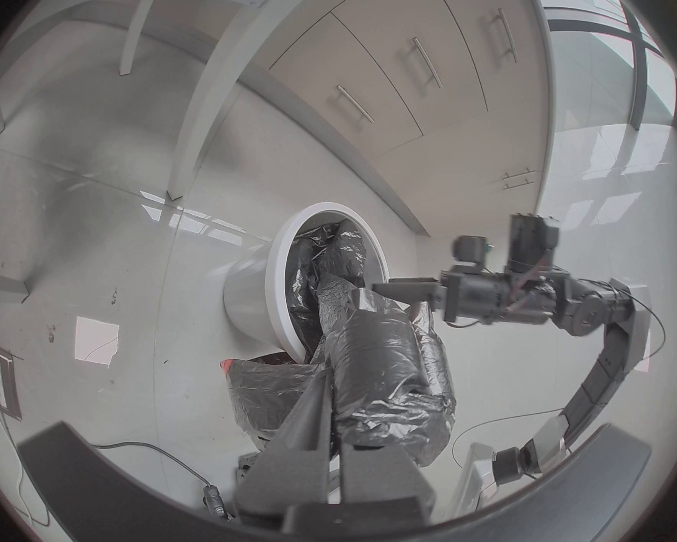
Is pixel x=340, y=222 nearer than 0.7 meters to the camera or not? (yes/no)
Yes.
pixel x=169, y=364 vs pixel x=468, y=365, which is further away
Pixel x=468, y=365.
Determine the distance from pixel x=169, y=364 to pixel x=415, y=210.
Approx. 1.103 meters.
